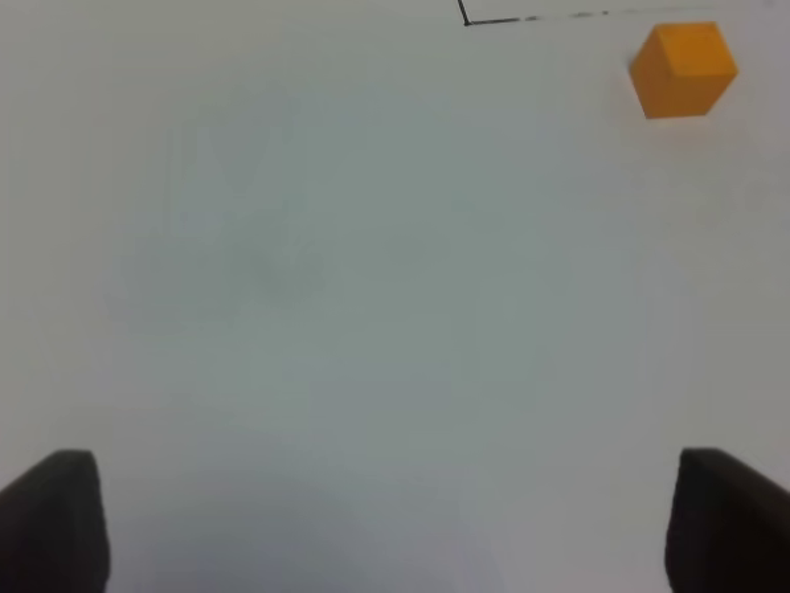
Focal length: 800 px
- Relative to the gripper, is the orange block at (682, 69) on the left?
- no
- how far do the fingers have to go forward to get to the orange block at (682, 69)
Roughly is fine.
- approximately 36 centimetres
